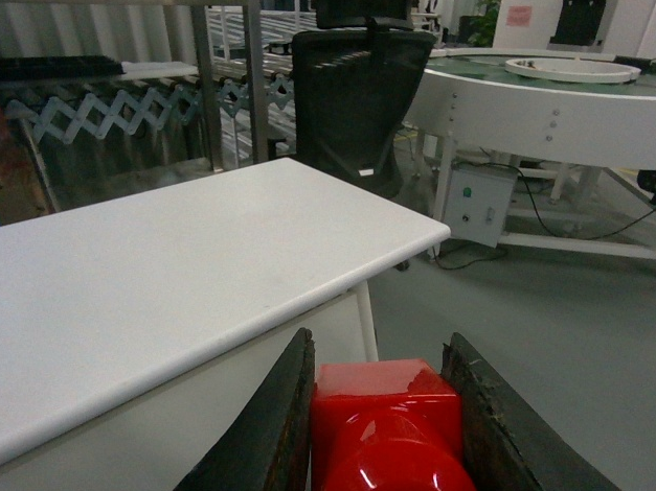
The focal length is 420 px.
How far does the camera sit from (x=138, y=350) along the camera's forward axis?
460 mm

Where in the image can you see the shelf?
(229, 56)

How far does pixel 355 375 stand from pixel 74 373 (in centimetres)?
44.2

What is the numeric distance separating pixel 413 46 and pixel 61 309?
1271 mm

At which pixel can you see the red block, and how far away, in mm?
(384, 413), 79 mm

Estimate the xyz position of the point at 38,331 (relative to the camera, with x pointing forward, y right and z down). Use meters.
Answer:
(0.487, -0.334, 0.100)

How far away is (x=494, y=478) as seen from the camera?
0.072 m

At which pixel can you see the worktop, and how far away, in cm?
(182,255), 63.8 cm

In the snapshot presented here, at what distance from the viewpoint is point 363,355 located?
86.8cm

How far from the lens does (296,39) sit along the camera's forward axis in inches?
48.03

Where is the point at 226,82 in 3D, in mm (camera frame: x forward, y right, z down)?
(1918, -459, -741)

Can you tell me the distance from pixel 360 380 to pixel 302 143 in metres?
1.453

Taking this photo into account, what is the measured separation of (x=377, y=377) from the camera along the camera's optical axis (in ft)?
0.298

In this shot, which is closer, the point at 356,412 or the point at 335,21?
the point at 356,412

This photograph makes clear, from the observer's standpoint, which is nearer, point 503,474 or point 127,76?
point 503,474

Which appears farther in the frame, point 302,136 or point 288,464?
point 302,136

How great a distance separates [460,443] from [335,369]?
31mm

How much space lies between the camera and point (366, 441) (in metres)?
0.073

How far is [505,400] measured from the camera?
7.3 cm

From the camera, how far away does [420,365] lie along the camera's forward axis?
0.323ft
